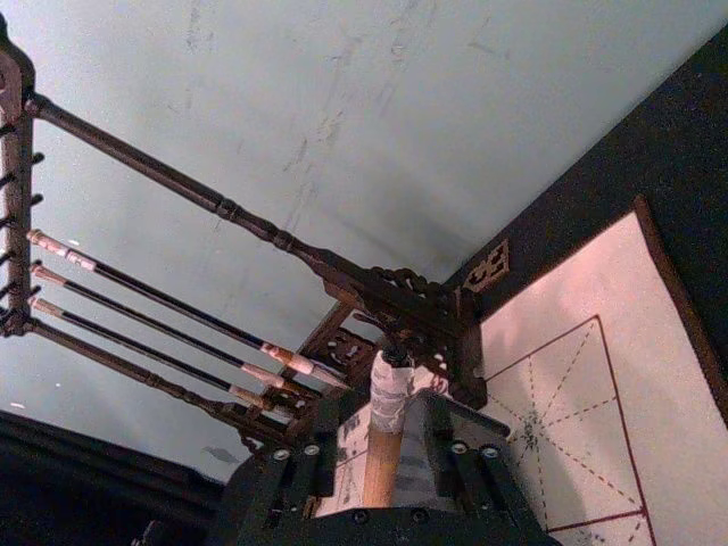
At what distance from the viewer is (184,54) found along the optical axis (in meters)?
0.332

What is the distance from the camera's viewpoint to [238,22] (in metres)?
0.309

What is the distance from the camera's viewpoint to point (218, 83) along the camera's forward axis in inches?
13.53

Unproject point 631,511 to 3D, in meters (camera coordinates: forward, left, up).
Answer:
(0.177, -0.108, -0.095)

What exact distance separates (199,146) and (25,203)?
13.6 cm

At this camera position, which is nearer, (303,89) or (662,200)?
(662,200)

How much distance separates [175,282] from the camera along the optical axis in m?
0.526

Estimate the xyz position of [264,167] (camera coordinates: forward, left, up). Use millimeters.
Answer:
(391, 85, 92)

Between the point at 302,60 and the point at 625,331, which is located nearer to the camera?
the point at 625,331

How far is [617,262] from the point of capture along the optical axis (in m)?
0.243

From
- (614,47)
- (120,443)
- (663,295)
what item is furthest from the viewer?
(120,443)

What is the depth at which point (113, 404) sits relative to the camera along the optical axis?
2.636ft

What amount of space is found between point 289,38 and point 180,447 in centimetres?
84.4

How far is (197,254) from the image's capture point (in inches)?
19.12

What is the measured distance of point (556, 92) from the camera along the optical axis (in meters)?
0.305

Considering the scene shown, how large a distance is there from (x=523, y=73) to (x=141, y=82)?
29.0 centimetres

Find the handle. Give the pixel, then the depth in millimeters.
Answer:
[383,449], 156 millimeters

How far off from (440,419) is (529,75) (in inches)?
9.89
